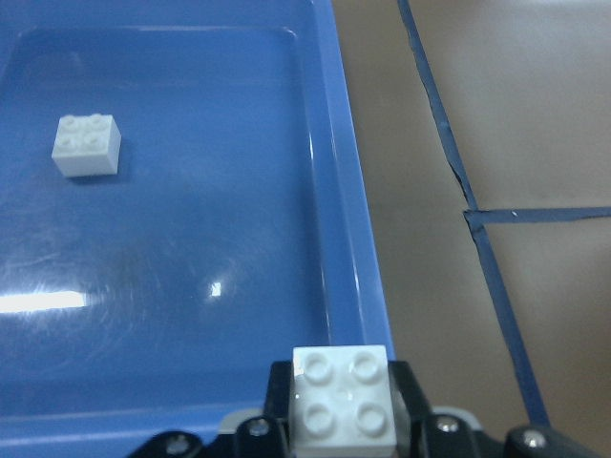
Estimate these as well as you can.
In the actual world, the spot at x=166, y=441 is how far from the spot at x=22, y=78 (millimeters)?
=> The spot at x=166, y=441 and the spot at x=22, y=78 are 325 mm apart.
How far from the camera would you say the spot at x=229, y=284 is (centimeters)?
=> The range from the camera to the spot at x=229, y=284 is 24.9 cm.
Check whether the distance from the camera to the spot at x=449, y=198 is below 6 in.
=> no
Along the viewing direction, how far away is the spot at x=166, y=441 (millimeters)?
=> The range from the camera to the spot at x=166, y=441 is 106 mm.
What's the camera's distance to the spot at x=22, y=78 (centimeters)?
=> Seen from the camera, the spot at x=22, y=78 lies at a depth of 32.4 cm.
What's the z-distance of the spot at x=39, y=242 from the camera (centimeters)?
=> The spot at x=39, y=242 lies at roughly 25.6 cm from the camera.
